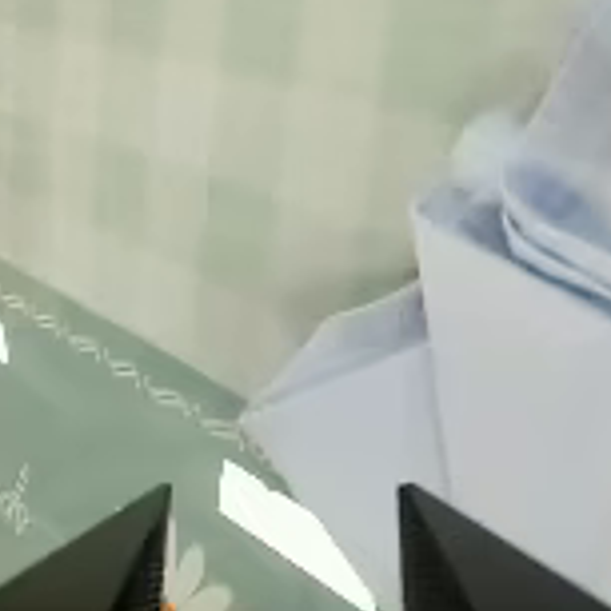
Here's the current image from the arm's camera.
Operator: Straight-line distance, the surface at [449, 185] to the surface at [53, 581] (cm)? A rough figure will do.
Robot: 19 cm or so.
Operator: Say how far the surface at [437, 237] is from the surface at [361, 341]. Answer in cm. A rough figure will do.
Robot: ~5 cm
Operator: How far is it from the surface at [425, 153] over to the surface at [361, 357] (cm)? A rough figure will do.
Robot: My estimate is 7 cm.
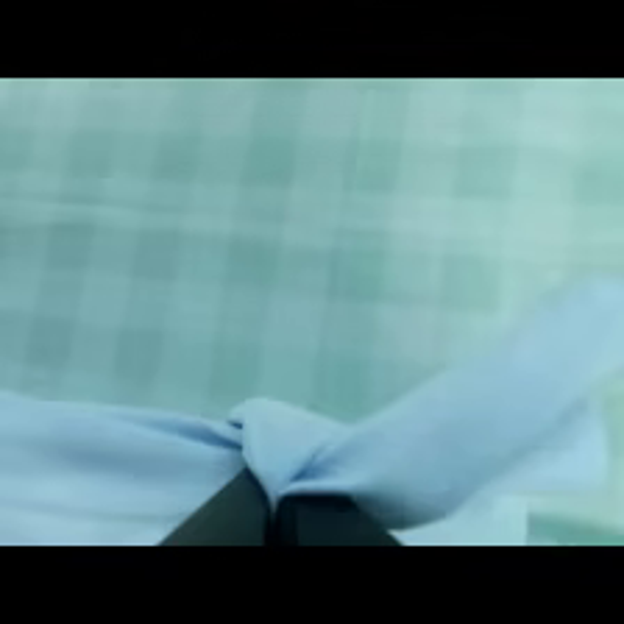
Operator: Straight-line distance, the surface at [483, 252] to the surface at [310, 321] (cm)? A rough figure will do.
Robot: 13 cm or so.
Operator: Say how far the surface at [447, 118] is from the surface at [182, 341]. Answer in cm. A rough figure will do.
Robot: ~26 cm
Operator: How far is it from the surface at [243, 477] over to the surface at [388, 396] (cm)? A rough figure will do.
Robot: My estimate is 28 cm.
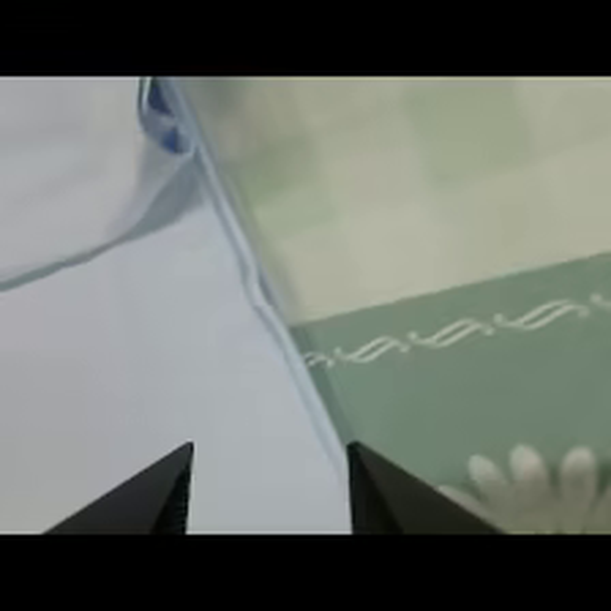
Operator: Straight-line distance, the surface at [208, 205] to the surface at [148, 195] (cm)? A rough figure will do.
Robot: 3 cm or so.
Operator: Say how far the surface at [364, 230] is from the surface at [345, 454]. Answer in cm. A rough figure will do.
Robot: ~11 cm
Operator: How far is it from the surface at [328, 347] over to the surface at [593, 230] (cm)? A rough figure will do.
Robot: My estimate is 12 cm.
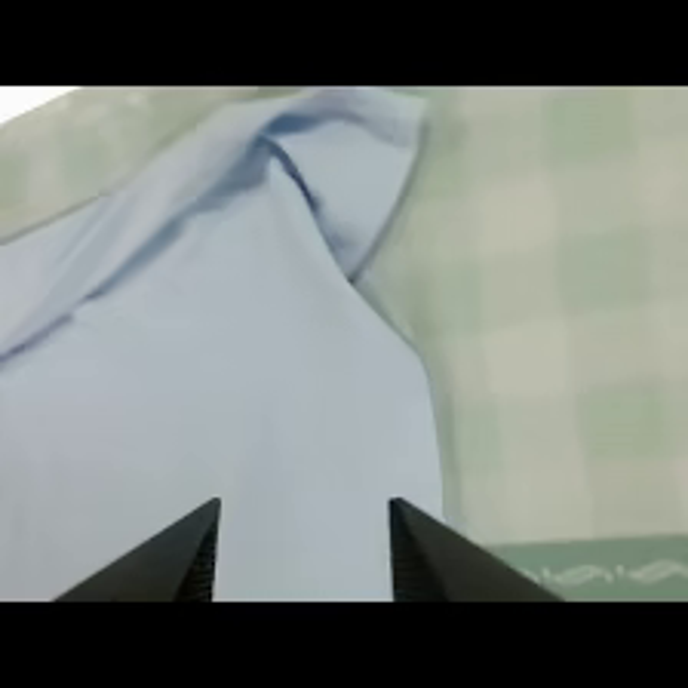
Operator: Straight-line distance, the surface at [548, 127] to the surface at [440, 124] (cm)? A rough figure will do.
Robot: 6 cm or so.
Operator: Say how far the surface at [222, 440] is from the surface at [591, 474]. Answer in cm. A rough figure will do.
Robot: ~22 cm
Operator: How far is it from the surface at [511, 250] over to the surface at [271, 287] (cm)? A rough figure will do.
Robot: My estimate is 14 cm.
